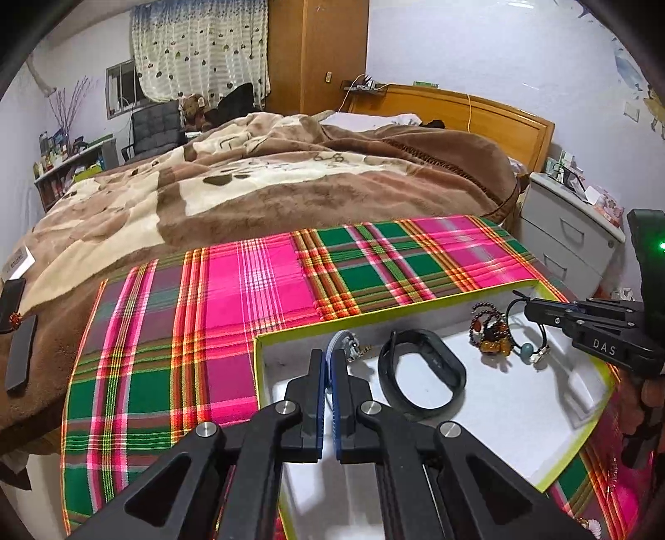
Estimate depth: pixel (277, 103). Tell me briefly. About 68.8 inches from the camera.
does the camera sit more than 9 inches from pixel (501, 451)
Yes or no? No
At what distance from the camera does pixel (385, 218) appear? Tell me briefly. Roughly 18.9 inches from the viewpoint.
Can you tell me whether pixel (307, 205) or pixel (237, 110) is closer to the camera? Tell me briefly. Pixel (307, 205) sits closer.
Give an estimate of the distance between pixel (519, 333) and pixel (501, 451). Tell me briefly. Estimated: 4.8 inches.
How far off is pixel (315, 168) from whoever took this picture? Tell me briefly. About 26.5 inches from the camera.
